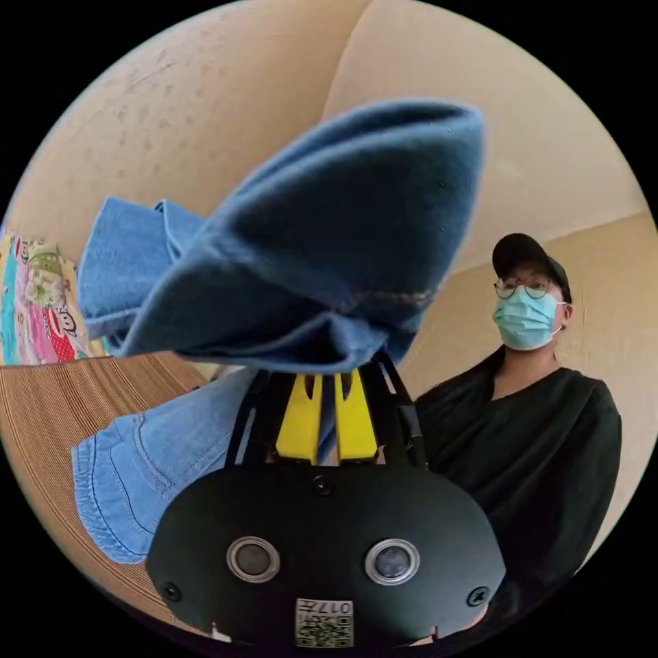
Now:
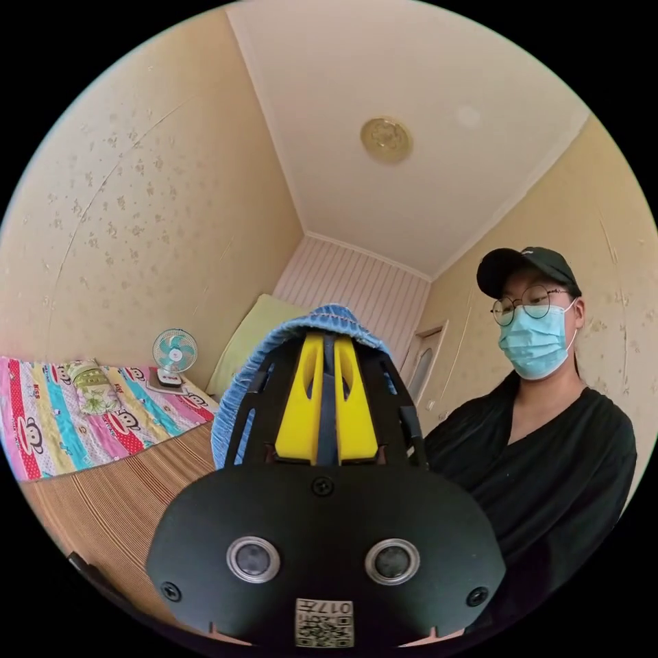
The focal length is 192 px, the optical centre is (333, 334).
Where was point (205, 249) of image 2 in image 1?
[225, 187]
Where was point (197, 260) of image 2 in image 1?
[213, 193]
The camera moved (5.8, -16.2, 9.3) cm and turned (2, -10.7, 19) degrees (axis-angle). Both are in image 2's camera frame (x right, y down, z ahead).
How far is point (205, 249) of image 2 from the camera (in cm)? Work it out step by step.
Match in image 1: (225, 187)
Lens distortion: too large to triangulate
Depth by eye ≈ 140.4 cm
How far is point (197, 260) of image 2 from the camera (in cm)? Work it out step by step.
Match in image 1: (213, 193)
Lens distortion: too large to triangulate
Depth by eye ≈ 135.9 cm
